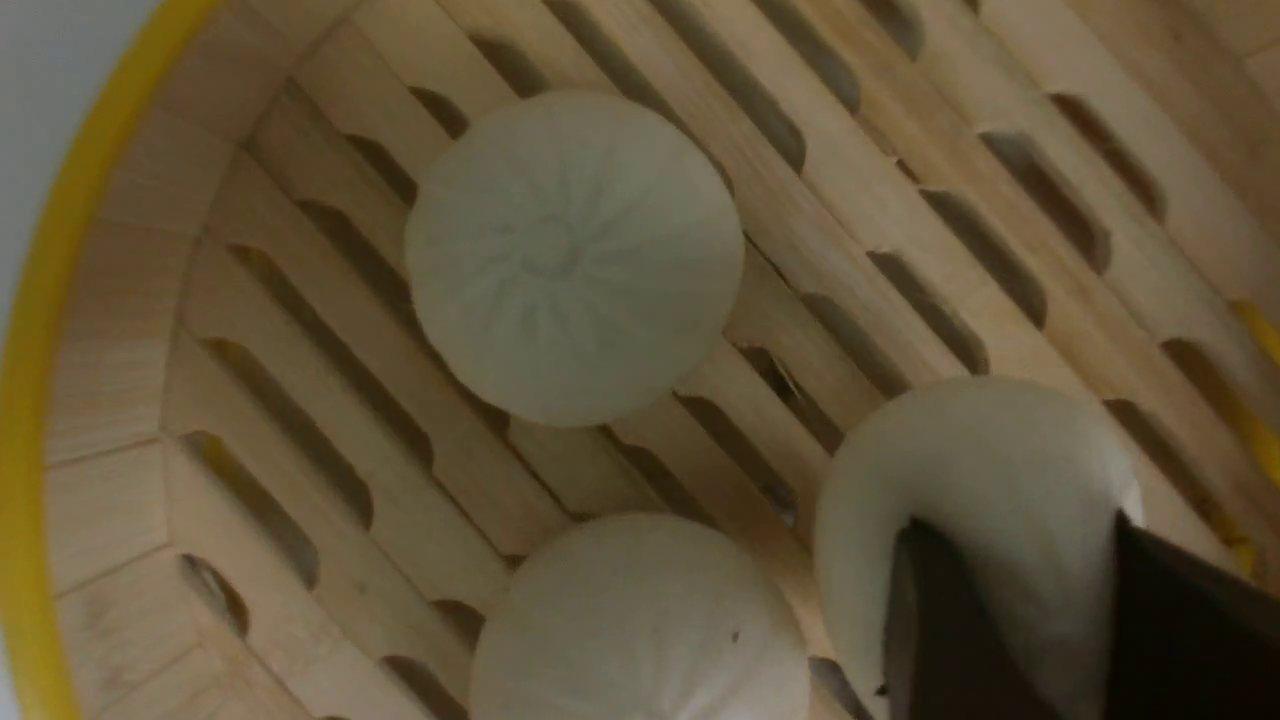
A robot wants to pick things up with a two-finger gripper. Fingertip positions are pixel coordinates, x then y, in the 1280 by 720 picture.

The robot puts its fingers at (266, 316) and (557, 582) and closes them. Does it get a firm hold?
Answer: No

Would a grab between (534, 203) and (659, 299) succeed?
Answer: No

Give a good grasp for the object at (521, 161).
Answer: [[387, 373], [773, 162]]

